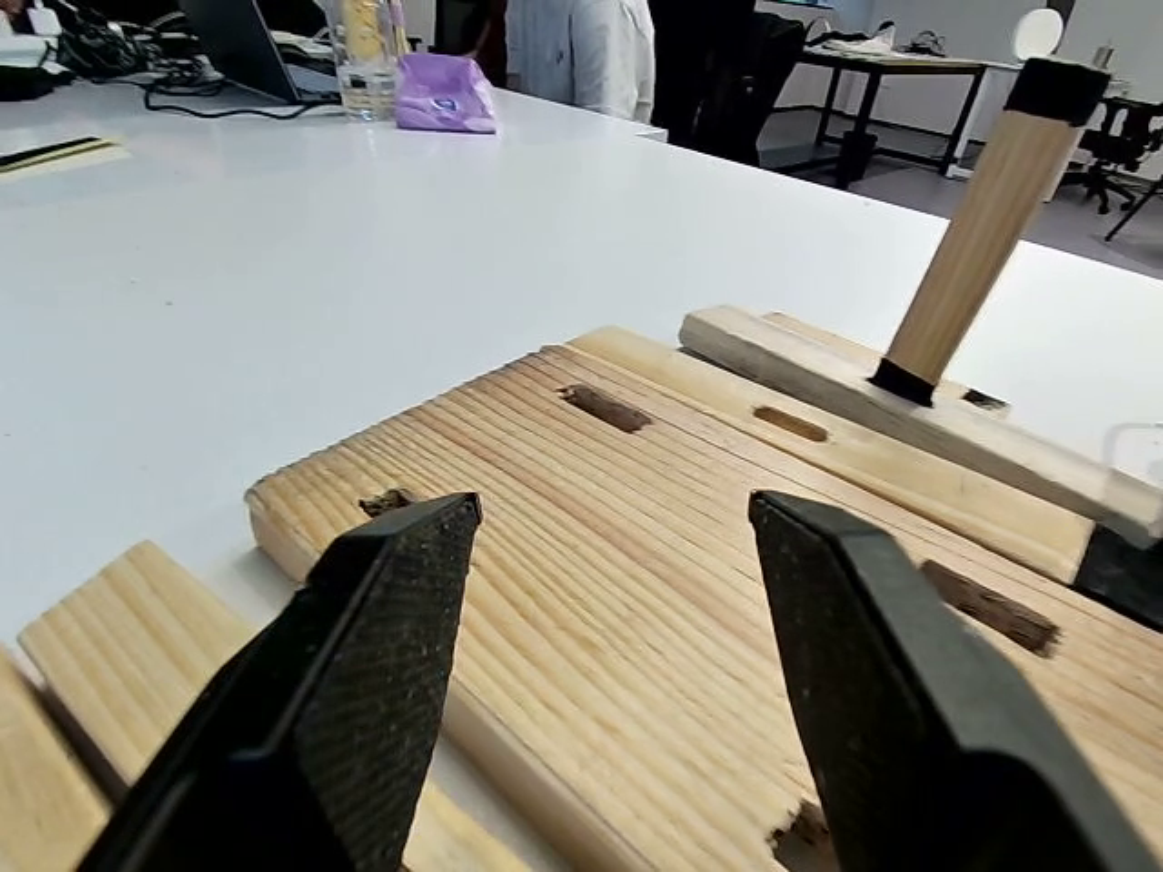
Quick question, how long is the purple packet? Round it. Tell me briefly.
Best guess, 11 centimeters.
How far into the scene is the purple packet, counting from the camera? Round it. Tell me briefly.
Somewhere near 67 centimeters.
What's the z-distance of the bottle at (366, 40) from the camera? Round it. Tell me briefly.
The camera is 66 centimeters from the bottle at (366, 40).
